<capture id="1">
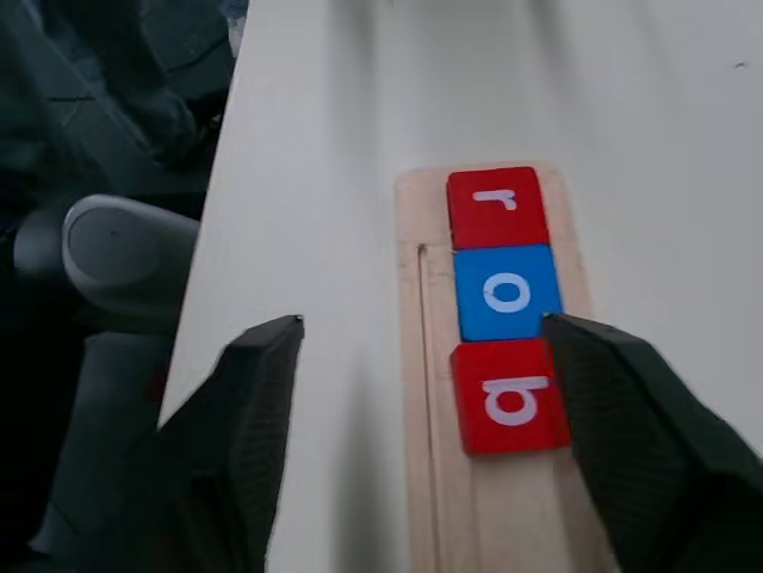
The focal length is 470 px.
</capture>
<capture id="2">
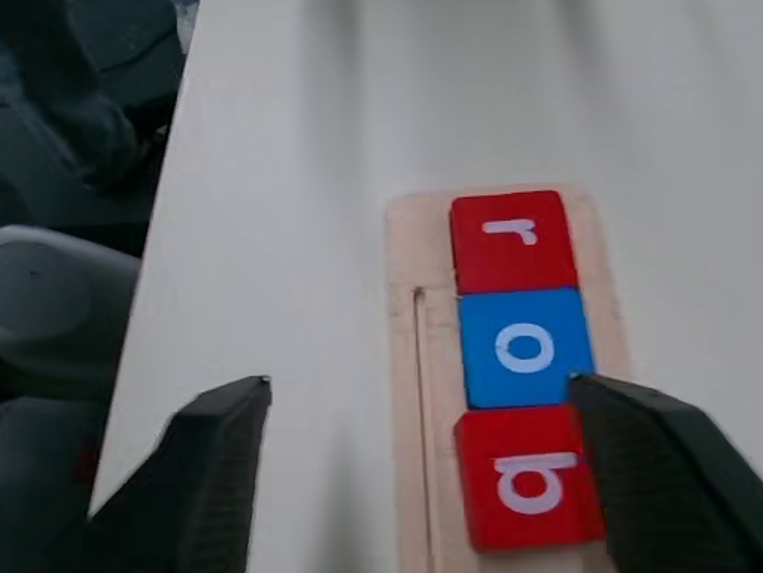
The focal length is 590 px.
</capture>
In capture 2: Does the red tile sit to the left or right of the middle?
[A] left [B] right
B
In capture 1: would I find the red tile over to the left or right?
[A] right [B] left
A
